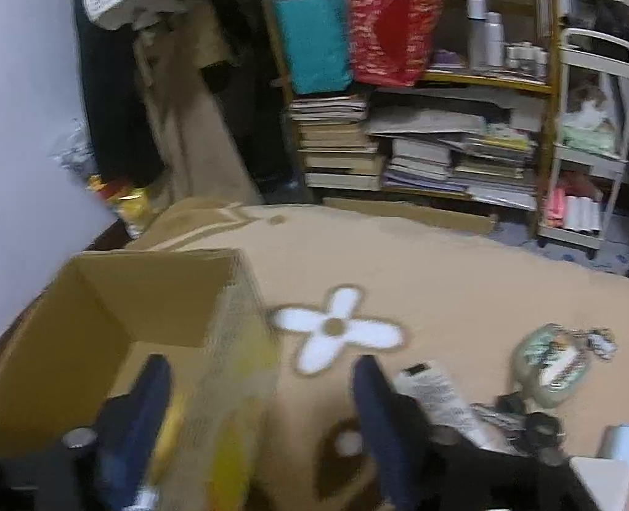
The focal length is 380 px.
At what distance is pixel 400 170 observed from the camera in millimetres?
988

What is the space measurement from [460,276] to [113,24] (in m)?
0.744

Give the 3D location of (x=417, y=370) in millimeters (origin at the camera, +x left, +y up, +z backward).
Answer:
(-75, -81, -258)

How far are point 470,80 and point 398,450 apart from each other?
88.0 cm

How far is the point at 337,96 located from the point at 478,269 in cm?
68.7

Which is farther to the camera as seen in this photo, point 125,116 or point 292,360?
point 125,116

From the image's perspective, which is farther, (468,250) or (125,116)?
(125,116)

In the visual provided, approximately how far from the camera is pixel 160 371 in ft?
0.329

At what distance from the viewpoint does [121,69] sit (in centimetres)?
75.4

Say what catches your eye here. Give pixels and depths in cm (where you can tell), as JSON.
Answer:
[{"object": "rug", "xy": [448, 286], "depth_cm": 32.3}, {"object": "tube", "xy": [438, 398], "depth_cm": 23.5}, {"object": "remote", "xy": [611, 472]}]

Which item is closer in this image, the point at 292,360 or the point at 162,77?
the point at 292,360

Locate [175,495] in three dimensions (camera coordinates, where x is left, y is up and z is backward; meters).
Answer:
(0.053, -0.097, -0.123)

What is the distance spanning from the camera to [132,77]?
2.556 feet

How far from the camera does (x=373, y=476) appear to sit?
0.678 feet

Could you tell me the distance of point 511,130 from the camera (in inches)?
33.44

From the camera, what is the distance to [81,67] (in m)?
0.751

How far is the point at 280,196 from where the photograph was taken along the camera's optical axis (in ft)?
3.868

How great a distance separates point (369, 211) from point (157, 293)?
899 millimetres
